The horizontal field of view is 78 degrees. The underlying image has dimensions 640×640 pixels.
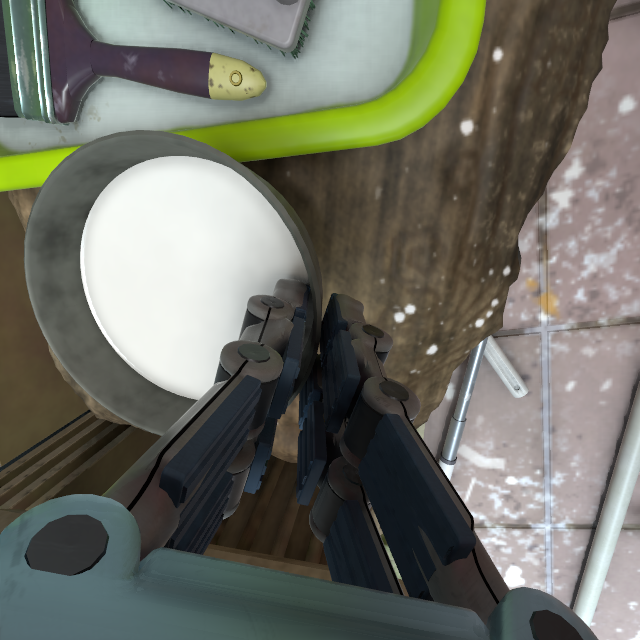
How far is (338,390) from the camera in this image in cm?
10.6

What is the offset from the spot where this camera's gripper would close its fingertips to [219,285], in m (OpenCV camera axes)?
(-0.037, -0.031, 0.023)

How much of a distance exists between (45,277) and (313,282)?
0.384 feet

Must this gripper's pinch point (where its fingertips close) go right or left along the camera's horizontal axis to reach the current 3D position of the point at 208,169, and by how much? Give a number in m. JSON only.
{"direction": "left", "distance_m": 0.037}

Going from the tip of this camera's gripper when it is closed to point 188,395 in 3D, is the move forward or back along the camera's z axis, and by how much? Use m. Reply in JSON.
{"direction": "forward", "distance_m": 0.046}

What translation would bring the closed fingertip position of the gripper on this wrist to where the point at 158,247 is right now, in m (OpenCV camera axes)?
(-0.063, -0.047, 0.023)

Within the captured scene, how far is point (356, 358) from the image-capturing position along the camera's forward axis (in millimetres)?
114

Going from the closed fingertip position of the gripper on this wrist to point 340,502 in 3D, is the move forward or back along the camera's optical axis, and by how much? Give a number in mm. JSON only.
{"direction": "back", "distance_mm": 44}

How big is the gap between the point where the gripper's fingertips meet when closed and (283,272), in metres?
0.040

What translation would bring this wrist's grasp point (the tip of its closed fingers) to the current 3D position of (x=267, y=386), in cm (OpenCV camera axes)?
(-0.6, 0.0, -5.7)

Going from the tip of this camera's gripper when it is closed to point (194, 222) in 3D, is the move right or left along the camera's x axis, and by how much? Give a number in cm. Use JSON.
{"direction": "left", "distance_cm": 4.5}

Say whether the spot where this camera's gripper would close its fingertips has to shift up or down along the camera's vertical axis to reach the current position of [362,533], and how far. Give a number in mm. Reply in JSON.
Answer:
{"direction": "down", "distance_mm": 34}

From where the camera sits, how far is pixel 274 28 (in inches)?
8.89

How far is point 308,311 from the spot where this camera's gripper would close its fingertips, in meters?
0.027

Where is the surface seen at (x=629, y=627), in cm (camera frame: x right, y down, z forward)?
(61.2, 60.8, 78.5)

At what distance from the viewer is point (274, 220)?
15.7 centimetres

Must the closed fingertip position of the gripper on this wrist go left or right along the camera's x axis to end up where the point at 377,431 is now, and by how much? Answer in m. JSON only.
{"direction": "right", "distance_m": 0.019}

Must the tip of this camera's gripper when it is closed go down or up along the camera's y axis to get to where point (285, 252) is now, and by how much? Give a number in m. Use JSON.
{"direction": "up", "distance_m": 0.043}

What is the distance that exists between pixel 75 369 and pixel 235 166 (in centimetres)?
11.7

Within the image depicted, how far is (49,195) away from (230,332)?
3.37 inches
